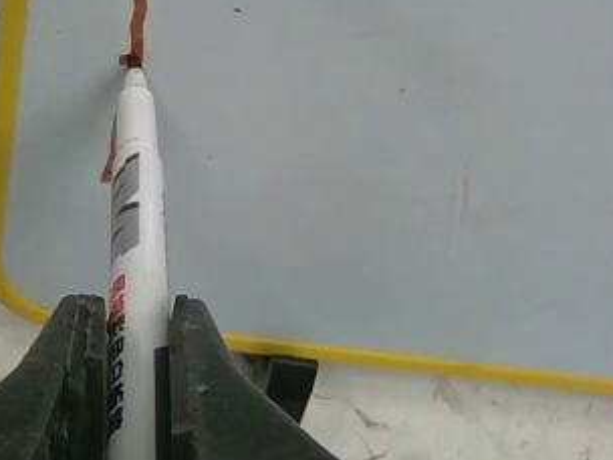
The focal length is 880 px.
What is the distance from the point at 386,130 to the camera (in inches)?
8.54

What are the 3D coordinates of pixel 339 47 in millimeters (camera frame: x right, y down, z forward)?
(7, -41, 201)

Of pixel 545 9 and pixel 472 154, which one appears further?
pixel 472 154

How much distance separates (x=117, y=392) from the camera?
120 millimetres

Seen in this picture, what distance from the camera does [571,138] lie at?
0.227 metres

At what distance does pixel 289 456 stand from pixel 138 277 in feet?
0.215

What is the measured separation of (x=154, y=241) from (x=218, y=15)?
0.214 feet

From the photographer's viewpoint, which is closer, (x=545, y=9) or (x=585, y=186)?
(x=545, y=9)

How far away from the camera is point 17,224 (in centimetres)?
21.6

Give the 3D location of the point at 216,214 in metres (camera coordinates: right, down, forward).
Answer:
(-0.024, -0.004, 0.227)

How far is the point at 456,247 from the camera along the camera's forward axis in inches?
9.65

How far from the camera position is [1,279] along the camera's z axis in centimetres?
22.5

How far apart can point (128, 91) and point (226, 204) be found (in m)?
0.049

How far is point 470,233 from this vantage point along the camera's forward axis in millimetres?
243

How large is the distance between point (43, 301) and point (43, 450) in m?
0.160

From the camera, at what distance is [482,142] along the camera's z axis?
22.4cm

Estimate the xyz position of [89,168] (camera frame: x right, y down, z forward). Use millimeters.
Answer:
(-54, -15, 211)

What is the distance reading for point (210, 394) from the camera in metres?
0.099

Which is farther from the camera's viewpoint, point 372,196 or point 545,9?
point 372,196

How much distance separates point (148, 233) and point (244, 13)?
0.214 feet

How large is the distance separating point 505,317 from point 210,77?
11.9 centimetres
